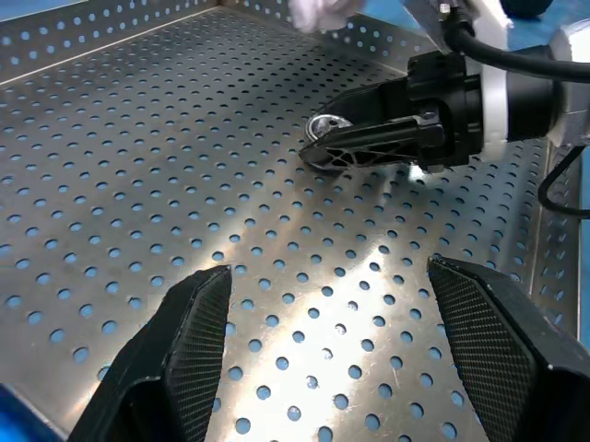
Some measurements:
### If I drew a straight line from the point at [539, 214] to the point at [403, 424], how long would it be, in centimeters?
around 19.0 cm

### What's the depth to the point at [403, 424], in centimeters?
around 16.3 cm

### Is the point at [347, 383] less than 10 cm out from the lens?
no

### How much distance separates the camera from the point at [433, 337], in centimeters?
around 19.2 cm

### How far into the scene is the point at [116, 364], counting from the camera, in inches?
around 2.6 in

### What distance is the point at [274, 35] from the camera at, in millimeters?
around 399 mm

